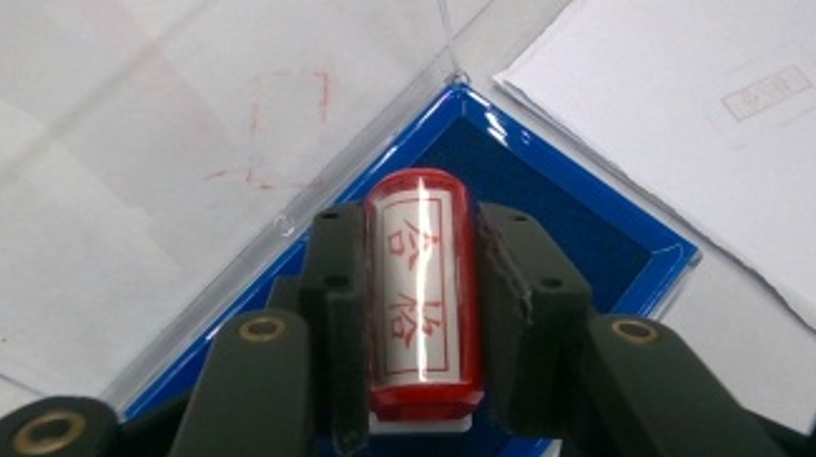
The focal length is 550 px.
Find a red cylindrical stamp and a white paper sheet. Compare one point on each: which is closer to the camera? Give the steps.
Red cylindrical stamp: pixel (415, 207), depth ≈ 10.8 cm
White paper sheet: pixel (739, 101), depth ≈ 17.2 cm
Depths: 10.8 < 17.2
Closer: red cylindrical stamp
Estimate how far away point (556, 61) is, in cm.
17.7
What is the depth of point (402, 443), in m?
0.13
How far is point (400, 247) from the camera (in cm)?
10.7
